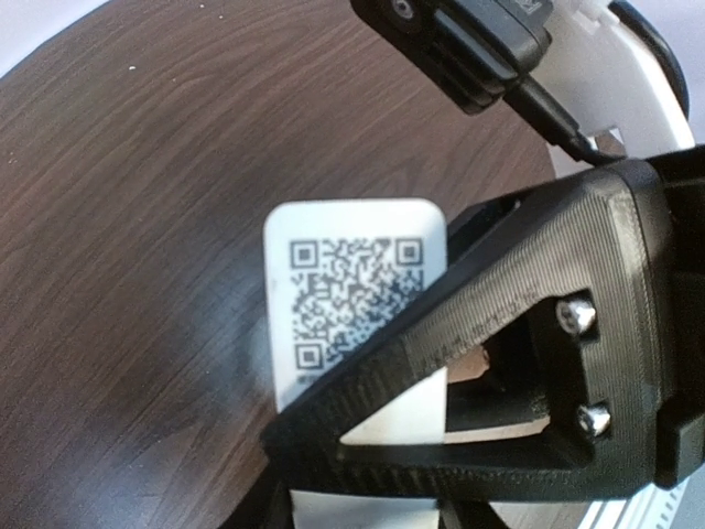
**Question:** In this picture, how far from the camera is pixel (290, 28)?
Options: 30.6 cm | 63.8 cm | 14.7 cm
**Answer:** 30.6 cm

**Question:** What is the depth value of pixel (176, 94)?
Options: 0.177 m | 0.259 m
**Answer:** 0.259 m

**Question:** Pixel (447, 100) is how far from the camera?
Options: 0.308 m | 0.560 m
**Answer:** 0.308 m

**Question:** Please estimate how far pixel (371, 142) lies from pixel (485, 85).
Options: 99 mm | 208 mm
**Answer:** 208 mm

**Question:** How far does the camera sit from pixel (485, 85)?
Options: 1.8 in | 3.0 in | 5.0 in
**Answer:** 3.0 in

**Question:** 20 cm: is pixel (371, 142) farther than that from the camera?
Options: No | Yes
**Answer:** Yes

